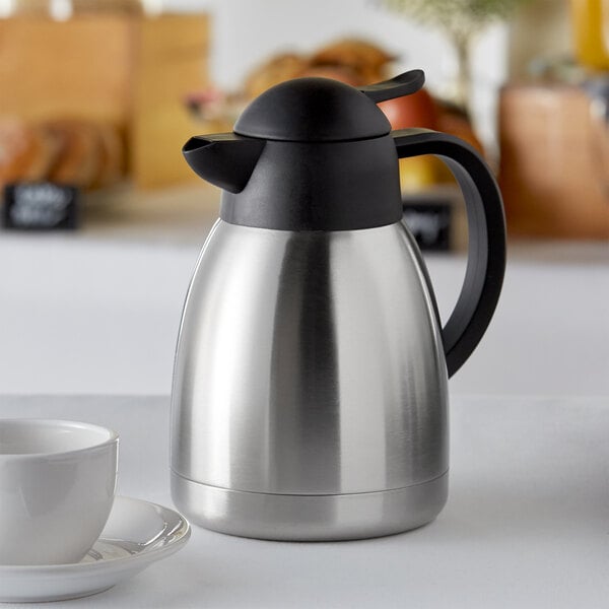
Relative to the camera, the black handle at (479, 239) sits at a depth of 947 mm.
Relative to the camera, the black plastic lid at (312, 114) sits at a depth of 888 mm.
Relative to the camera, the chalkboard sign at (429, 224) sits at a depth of 1852 mm.
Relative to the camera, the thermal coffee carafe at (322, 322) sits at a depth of 886 mm.
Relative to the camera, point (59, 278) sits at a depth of 1926 mm.
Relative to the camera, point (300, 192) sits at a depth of 889 mm.
